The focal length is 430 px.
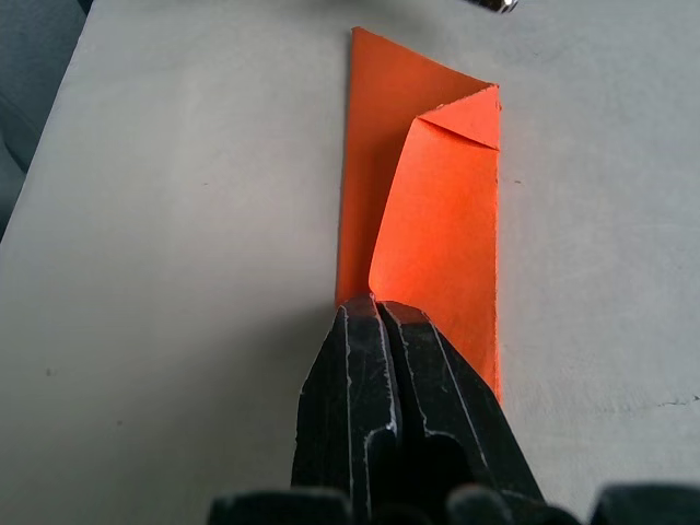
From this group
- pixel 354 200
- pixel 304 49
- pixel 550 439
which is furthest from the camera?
pixel 304 49

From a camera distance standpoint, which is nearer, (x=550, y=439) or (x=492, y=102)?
(x=550, y=439)

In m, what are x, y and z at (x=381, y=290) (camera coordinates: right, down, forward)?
(0.007, 0.008, 0.105)

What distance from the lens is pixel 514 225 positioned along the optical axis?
117mm

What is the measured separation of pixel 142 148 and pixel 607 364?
0.464 ft

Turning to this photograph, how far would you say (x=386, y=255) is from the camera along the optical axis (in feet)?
0.35

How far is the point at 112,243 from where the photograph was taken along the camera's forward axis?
0.11m

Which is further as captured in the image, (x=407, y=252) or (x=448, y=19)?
(x=448, y=19)

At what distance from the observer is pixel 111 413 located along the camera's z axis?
9.2cm

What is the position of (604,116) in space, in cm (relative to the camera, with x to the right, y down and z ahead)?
(8.4, -4.7, 13.9)

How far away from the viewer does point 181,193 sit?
12.2 centimetres

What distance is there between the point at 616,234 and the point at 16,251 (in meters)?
0.16

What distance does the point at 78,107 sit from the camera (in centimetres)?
13.6

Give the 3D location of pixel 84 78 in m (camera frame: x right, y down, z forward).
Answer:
(-0.090, -0.061, 0.143)

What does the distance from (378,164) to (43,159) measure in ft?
0.33

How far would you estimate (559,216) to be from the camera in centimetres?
12.1

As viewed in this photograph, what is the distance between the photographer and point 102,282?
0.11m

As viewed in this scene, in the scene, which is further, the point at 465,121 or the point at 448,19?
the point at 448,19

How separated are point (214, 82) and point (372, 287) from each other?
93 mm

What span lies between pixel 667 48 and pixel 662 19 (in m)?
0.02

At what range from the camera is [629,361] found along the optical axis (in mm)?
103

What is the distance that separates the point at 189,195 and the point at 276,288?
0.04 m

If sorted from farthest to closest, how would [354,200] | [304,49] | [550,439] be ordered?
[304,49], [354,200], [550,439]
